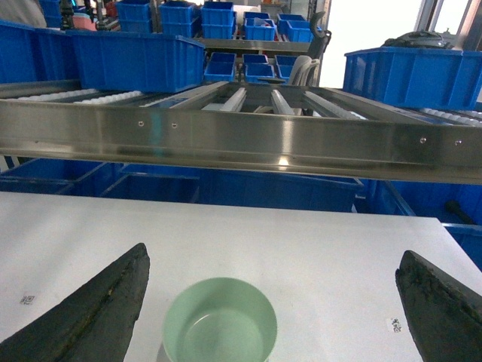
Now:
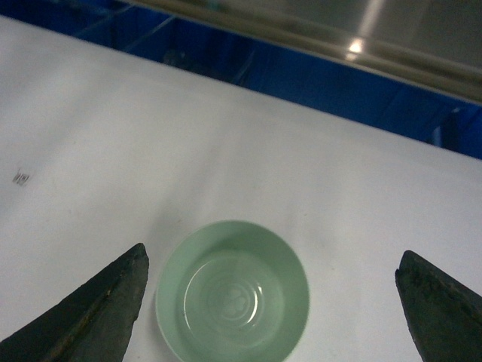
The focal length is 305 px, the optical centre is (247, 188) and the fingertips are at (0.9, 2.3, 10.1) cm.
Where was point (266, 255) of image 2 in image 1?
[240, 304]
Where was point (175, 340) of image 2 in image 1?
out of view
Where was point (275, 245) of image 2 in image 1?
[244, 292]
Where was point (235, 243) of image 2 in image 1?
[214, 301]
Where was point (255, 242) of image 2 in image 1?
[229, 295]
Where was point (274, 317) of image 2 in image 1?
[255, 348]
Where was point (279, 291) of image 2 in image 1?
[256, 329]
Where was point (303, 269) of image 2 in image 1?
[269, 304]
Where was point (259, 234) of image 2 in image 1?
[231, 287]
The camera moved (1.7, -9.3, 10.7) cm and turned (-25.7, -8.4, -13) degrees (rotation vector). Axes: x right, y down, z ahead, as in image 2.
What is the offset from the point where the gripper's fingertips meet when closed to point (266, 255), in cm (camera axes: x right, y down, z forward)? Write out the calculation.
Match in image 1: (240, 304)
Lens distortion: small
With the camera's turn undone = (240, 304) rotated by (25.7, 8.4, 13) degrees = (275, 164)
Shift in y = 164 - 255 = -91 px
Pixels from centre = 164 - 188 = -24 px
Depth = (focal length * move down - pixels from centre * move ahead) / shift = (305 * (-9.3) - (-24) * 10.7) / (-91) = (-2836.5 - (-256.8)) / (-91) = -2579.7 / (-91) = 28.3 cm
Right of the camera = (x - centre x) * depth / focal length = (266 - 247) * 28.3 / 305 = 1.8 cm
Down from the camera = (y - centre y) * depth / focal length = (255 - 188) * 28.3 / 305 = 6.2 cm
From the fingertips = (right, down, depth) - fingertips = (1.8, 6.2, 28.3) - (0.9, 2.3, 10.1) = (0.9, 3.9, 18.2) cm
Between the fingers? no
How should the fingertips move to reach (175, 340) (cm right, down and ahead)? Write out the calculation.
Match in image 1: out of view, so can't triangulate
Estimated depth: about 23.3 cm
Right of the camera = (x - centre x) * depth / focal length = (175 - 247) * 23.3 / 305 = -5.5 cm
Down from the camera = (y - centre y) * depth / focal length = (340 - 188) * 23.3 / 305 = 11.6 cm
From the fingertips = (right, down, depth) - fingertips = (-5.5, 11.6, 23.3) - (0.9, 2.3, 10.1) = (-6.4, 9.3, 13.2) cm
Between the fingers? no
